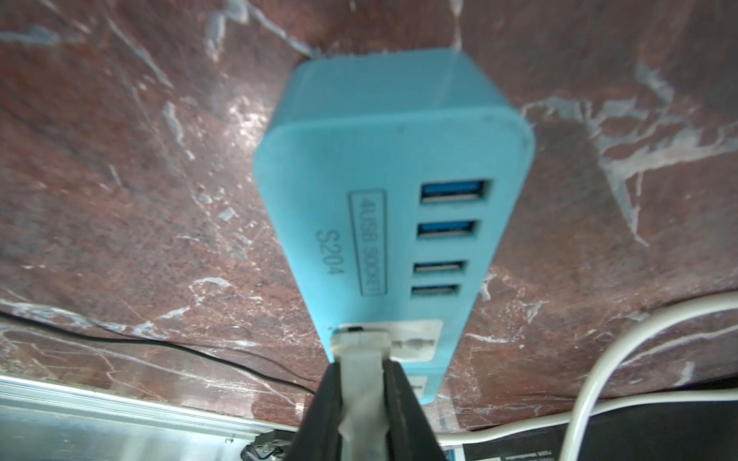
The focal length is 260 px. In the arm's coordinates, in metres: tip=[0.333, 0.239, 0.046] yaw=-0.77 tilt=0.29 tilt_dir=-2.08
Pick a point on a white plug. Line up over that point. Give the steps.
White plug: at (362, 398)
Where the gripper would land: (358, 284)
Gap right in the image: about -0.001 m
Gap up in the image: about 0.016 m (measured parallel to the ground, though from here the point appears below the landing spot)
Image right, in the arm's axes = (cos(yaw), sin(yaw)) = (cos(-0.77), sin(-0.77)) = (0.718, -0.696)
Image up, in the arm's axes = (-sin(yaw), cos(yaw)) = (0.696, 0.718)
Move = gap right * image right + gap up * image up = -0.001 * (0.718, -0.696) + 0.016 * (0.696, 0.718) = (0.010, 0.012) m
Goal = tip + move = (0.333, 0.239) + (0.010, 0.012) = (0.343, 0.251) m
Distance to move = sqrt(0.010^2 + 0.012^2) = 0.016 m
Lined up before the move (within 0.02 m)? 0.016 < 0.02, so yes
